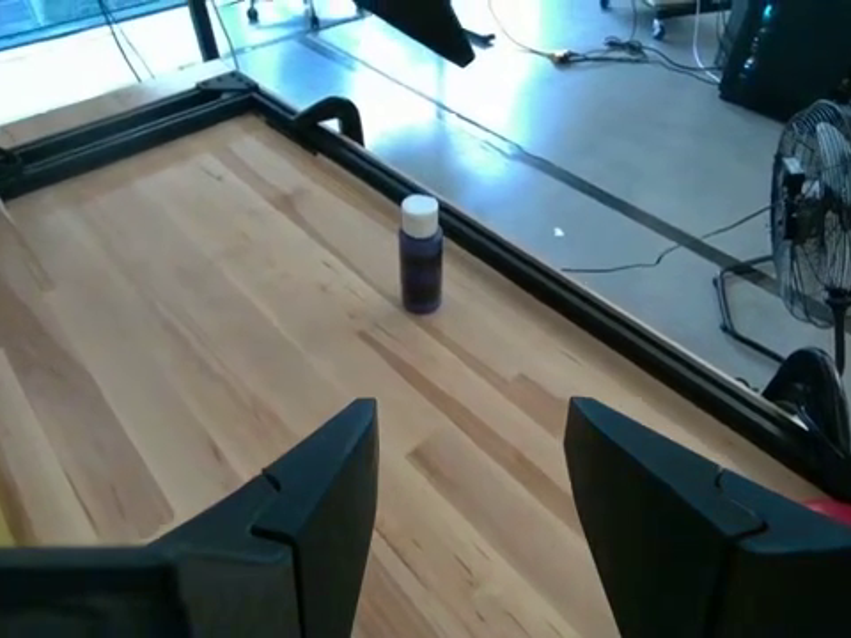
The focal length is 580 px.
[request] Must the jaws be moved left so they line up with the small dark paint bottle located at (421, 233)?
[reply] Yes.
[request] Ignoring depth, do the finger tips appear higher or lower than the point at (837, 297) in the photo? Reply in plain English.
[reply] In the photo, the finger tips appear lower than the point at (837, 297).
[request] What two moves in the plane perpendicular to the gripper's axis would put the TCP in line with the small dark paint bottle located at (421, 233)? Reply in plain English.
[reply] The in-plane displacement from the gripper axis to the small dark paint bottle located at (421, 233) amounts to 0.6 inches left and 1.4 inches down.
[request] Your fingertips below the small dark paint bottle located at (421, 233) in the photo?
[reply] Yes.
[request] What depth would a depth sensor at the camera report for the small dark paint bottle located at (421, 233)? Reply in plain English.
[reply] The picture puts the small dark paint bottle located at (421, 233) at a depth of 16.8 inches.
